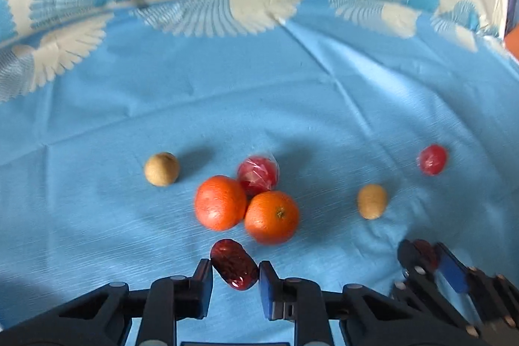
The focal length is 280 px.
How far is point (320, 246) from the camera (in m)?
0.196
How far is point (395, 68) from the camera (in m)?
0.310
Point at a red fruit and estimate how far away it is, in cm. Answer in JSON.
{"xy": [433, 157], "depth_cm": 22.0}
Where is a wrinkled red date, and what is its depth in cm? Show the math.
Pixel: (237, 269)
Endpoints: (220, 275), (247, 253)
Size in the image = √((247 − 220)² + (275 − 253)²) = 35 px
True size ≈ 1.8 cm
Distance from the camera = focal length × true size ÷ size in the image = 280 × 1.8 ÷ 35 = 14.4 cm
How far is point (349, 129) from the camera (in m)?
0.252
